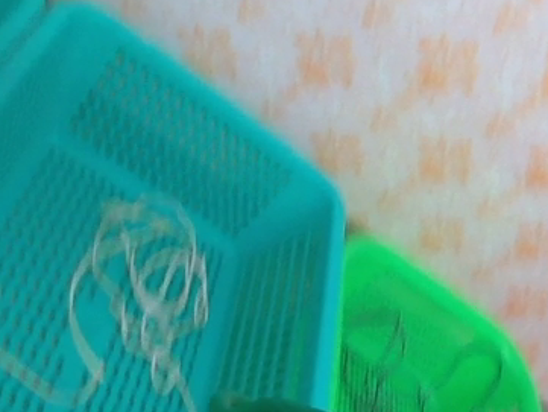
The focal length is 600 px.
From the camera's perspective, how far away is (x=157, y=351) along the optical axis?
16.86 inches

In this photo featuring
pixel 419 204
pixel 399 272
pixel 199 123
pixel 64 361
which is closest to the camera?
pixel 64 361

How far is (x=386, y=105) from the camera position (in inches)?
19.72

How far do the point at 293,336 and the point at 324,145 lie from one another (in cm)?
19.3

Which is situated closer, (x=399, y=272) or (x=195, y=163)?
(x=195, y=163)

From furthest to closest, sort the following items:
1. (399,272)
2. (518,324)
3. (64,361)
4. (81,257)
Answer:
1. (518,324)
2. (399,272)
3. (81,257)
4. (64,361)

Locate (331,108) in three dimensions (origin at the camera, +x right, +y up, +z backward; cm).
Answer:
(4.9, 8.2, -51.1)

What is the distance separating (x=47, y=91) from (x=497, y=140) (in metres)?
0.359

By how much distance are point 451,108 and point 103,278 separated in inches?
12.05

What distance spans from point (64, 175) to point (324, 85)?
21.8cm

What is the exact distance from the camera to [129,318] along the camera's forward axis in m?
0.429

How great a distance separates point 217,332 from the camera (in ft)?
1.548

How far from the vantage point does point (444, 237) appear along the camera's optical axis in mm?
594

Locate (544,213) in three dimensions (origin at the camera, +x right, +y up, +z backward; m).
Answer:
(0.252, -0.007, -0.555)

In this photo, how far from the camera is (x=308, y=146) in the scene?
54.1cm

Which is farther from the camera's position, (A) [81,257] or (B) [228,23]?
(B) [228,23]

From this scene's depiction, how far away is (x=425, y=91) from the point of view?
48.7cm

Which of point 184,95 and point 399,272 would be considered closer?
point 184,95

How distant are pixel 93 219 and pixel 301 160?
170 millimetres

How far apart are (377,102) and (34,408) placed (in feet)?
1.125

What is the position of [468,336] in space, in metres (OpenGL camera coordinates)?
(0.187, -0.126, -0.568)

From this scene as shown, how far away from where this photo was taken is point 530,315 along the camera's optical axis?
65.6 centimetres

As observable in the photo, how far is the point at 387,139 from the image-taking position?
524 millimetres
